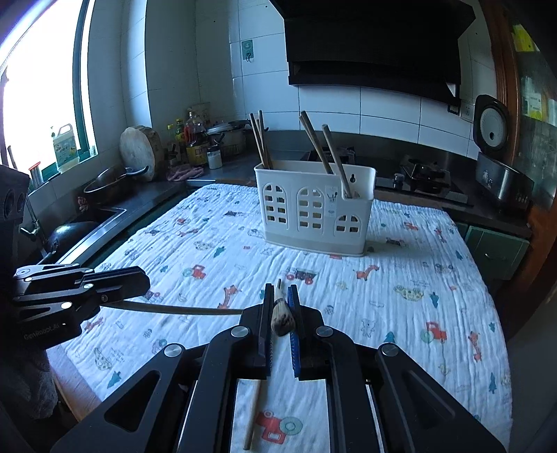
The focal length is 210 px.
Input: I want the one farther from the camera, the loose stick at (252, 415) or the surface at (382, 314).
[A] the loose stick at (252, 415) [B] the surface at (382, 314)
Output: [B] the surface at (382, 314)
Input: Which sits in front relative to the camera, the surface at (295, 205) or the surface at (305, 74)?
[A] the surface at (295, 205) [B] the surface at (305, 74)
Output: [A] the surface at (295, 205)
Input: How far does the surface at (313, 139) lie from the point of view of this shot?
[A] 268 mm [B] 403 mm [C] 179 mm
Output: [A] 268 mm
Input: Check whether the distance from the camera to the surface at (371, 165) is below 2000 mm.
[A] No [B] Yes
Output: [B] Yes
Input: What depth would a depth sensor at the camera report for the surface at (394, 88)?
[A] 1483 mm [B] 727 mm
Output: [B] 727 mm
